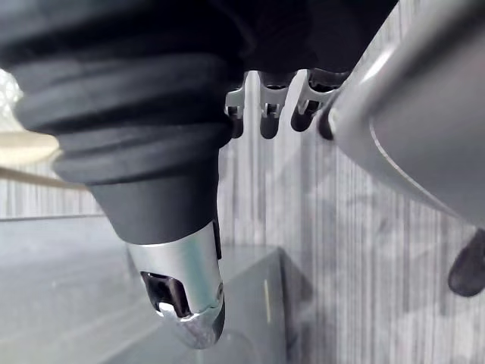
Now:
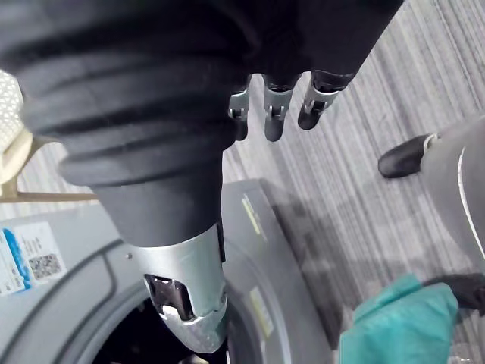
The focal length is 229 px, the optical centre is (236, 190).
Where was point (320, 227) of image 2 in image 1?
[323, 323]
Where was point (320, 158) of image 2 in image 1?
[352, 258]
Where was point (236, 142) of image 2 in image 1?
[267, 198]
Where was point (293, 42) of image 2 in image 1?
on the gripper
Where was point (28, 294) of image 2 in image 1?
out of view
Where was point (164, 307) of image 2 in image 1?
on the gripper
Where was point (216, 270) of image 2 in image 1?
on the gripper
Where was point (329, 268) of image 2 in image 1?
out of view
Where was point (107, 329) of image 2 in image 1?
out of view
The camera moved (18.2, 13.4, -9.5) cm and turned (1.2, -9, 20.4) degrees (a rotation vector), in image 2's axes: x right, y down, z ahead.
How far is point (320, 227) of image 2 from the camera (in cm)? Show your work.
Match in image 1: (323, 323)
Lens distortion: small
With the camera's turn undone = (323, 323) rotated by (-1.2, 9, -20.4) degrees = (416, 293)
Parallax in x = 416 − 320 = 96 px
Pixels from centre = 416 − 236 = 180 px
Depth = (focal length × move right − pixels from centre × move ahead) ÷ parallax = (229 × 18.2 − 180 × (-9.5)) ÷ 96 = (4167.8 − (-1710)) ÷ 96 = 5877.8 ÷ 96 = 61.2 cm
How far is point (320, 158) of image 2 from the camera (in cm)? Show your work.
Match in image 1: (352, 258)
Lens distortion: small
With the camera's turn undone = (352, 258) rotated by (-1.2, 9, -20.4) degrees = (422, 214)
Parallax in x = 422 − 320 = 102 px
Pixels from centre = 422 − 236 = 186 px
Depth = (focal length × move right − pixels from centre × move ahead) ÷ parallax = (229 × 18.2 − 186 × (-9.5)) ÷ 102 = (4167.8 − (-1767)) ÷ 102 = 5934.8 ÷ 102 = 58.2 cm
